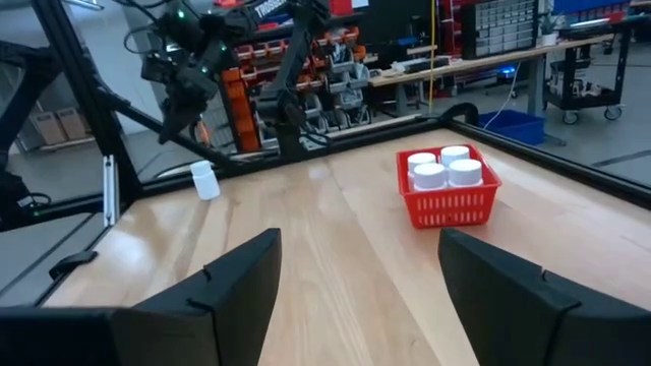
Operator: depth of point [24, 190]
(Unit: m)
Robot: 0.715 m
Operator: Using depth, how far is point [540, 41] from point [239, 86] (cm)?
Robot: 236.5 cm
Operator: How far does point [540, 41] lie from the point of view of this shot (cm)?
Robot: 252.1 cm
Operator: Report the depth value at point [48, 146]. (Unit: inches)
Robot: 188.3 in
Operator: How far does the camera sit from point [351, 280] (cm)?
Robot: 35.0 cm
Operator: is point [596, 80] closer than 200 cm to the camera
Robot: no
